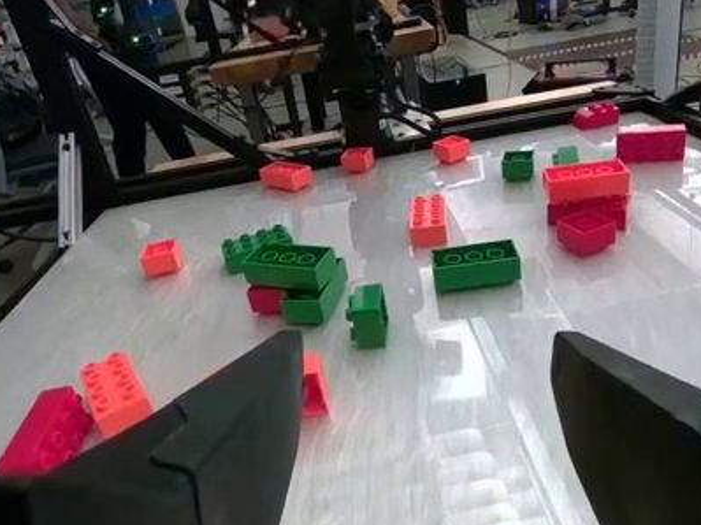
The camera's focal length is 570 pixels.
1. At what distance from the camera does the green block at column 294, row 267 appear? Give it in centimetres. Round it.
About 42 cm.
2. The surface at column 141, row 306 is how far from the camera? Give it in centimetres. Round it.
Roughly 50 cm from the viewpoint.
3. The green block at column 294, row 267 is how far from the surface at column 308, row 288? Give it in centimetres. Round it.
Just about 2 cm.
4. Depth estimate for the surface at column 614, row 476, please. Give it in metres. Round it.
About 0.08 m from the camera.
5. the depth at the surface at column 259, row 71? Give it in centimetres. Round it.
Maybe 215 cm.
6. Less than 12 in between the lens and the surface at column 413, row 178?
no
